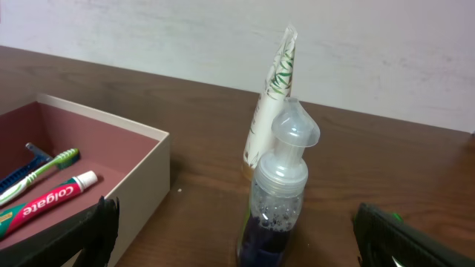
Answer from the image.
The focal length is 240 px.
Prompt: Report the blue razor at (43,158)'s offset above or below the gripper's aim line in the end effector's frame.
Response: The gripper's vertical error to the blue razor at (43,158), expressed in its own frame, is 8.8 cm down.

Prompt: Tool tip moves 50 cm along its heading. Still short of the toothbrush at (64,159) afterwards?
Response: No

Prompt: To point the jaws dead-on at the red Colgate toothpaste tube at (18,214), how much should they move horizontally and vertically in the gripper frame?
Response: Go 21.5 cm left and 10.1 cm down.

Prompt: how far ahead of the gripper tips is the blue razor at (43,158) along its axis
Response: Approx. 19.4 cm.

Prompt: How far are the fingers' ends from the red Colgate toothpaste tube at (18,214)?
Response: 26.1 cm from the fingertips.

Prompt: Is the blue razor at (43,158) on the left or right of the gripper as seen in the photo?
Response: Left!

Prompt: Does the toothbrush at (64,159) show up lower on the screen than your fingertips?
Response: No.

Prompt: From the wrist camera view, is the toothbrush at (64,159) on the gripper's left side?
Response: Yes

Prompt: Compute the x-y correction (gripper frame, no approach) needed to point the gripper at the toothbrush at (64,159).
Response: It's 21.7 cm left and 8.6 cm down in the gripper's frame.

